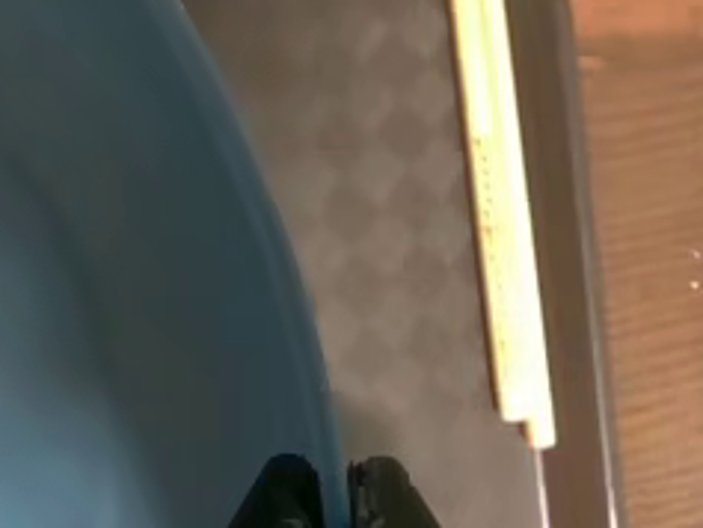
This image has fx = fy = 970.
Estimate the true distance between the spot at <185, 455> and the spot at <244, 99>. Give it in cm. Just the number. 11.4
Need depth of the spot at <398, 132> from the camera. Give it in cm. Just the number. 24.0
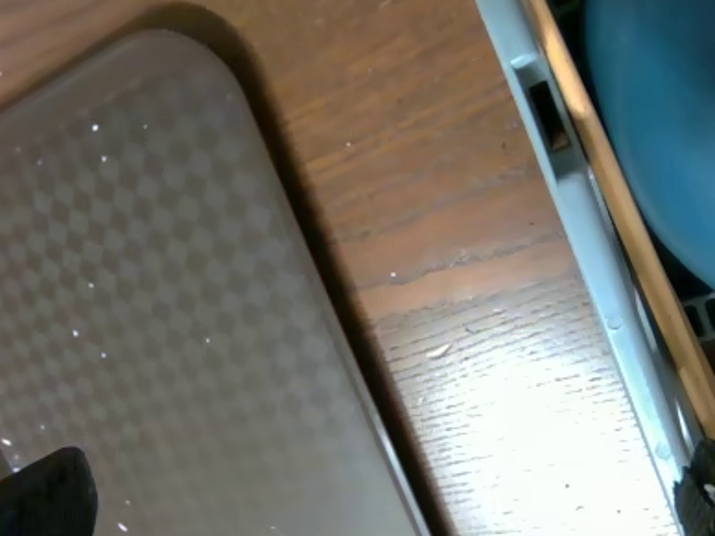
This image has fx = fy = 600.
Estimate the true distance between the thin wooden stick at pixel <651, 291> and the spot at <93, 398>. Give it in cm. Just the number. 32.2
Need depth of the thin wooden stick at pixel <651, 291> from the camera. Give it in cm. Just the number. 17.6
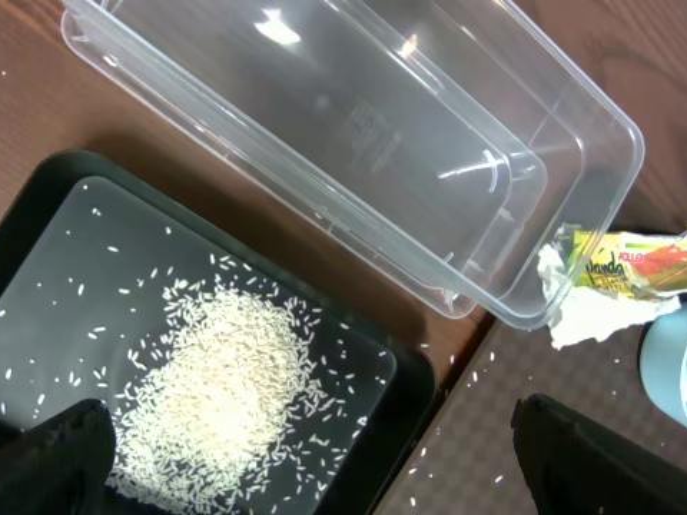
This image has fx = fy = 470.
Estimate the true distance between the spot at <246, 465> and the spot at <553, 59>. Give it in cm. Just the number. 30.7
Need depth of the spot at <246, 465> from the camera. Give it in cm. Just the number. 30.9
